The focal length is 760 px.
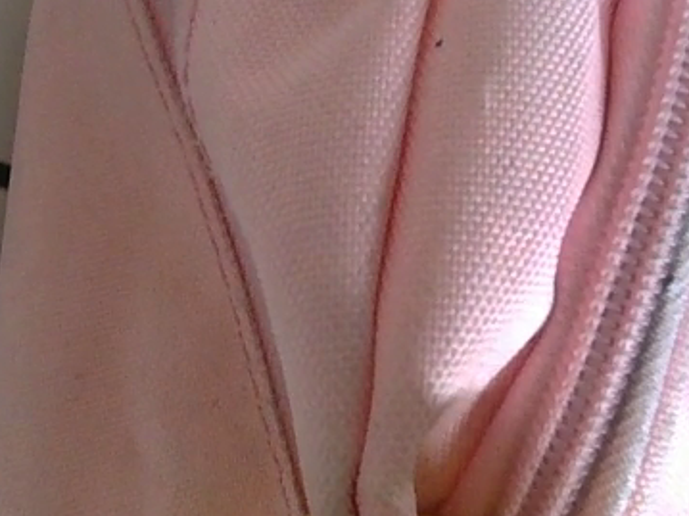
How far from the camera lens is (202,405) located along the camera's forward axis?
0.104 metres

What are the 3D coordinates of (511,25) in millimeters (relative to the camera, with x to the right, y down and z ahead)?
(17, -24, 77)

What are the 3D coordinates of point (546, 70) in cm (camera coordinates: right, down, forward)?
(2.0, -1.9, 7.7)

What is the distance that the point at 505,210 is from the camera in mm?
74

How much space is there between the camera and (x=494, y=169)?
0.075 meters

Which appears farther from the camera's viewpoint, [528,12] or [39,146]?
[39,146]

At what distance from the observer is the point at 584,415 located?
79 millimetres

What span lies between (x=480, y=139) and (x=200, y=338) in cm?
4.9

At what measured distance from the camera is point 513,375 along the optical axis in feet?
0.263

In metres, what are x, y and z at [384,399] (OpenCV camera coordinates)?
(0.004, 0.014, 0.072)

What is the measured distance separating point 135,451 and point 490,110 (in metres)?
0.070

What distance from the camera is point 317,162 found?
78 mm

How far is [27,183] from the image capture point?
0.373ft

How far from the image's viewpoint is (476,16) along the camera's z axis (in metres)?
0.078

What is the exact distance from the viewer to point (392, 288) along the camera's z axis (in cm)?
7.5

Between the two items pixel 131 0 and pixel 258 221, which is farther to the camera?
pixel 131 0

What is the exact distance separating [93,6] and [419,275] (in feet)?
0.220

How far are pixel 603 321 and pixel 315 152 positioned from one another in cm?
3.5

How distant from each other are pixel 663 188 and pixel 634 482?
3.2 centimetres

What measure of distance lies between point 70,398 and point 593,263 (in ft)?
0.248

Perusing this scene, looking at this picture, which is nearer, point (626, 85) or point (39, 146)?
point (626, 85)
